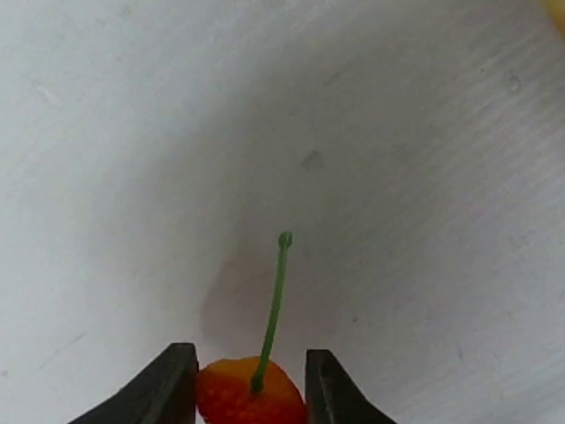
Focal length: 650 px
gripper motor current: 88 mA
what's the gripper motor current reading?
The gripper motor current is 88 mA.
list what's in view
two dark gripper fingers, red-orange fruit with green stem, scuffed whitish surface, bit of something yellow at top right
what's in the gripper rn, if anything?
a red-orange cherry-like fruit with a green stem
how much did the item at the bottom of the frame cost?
Can't tell its price from a photo.
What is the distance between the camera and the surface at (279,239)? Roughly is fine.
146 millimetres
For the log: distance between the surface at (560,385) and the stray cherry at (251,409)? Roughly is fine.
89 millimetres
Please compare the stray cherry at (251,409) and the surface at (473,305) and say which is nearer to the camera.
the stray cherry at (251,409)
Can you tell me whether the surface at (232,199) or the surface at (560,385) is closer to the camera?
the surface at (232,199)
